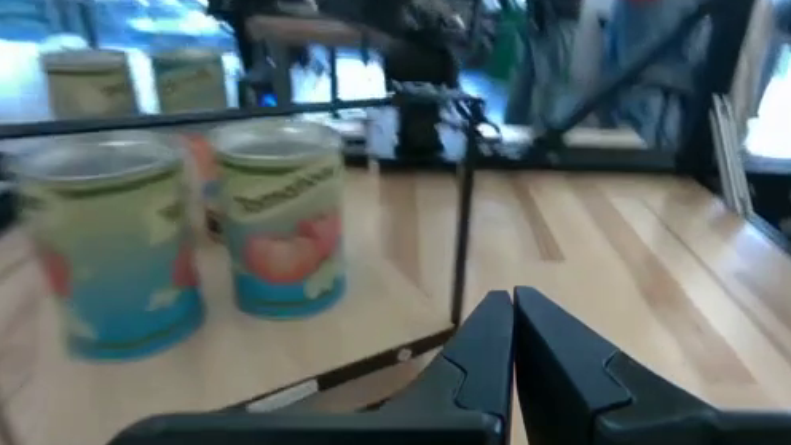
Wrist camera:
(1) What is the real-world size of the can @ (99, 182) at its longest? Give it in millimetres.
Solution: 111 millimetres
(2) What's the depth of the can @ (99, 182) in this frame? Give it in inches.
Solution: 8.5 inches
